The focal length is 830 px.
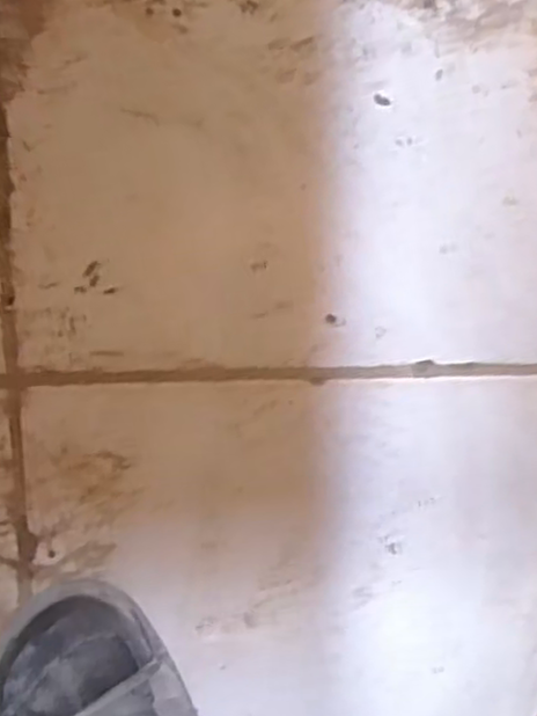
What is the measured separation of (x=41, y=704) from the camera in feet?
1.307

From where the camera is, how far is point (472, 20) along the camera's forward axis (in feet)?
1.388

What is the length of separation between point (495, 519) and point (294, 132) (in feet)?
0.728

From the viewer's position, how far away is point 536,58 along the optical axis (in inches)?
16.78

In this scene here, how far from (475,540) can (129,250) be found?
9.23 inches

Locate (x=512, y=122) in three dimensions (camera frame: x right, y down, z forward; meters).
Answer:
(0.118, -0.114, 0.428)

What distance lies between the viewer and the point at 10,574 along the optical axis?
43.1 cm

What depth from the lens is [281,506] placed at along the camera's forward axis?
436 millimetres

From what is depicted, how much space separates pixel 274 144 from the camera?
0.421 m

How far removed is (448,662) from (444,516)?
3.23 inches

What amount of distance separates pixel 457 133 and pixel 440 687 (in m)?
0.290

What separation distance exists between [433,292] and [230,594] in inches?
7.53

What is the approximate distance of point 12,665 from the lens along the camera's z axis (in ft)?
1.355

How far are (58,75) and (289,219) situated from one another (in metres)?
0.134

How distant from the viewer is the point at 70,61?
412 millimetres

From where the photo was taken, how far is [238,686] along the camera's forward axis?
449 millimetres

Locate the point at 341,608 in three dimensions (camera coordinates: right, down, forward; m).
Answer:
(0.040, 0.137, 0.447)

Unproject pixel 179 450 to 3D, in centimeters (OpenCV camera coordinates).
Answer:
(-4.6, 4.8, 42.6)
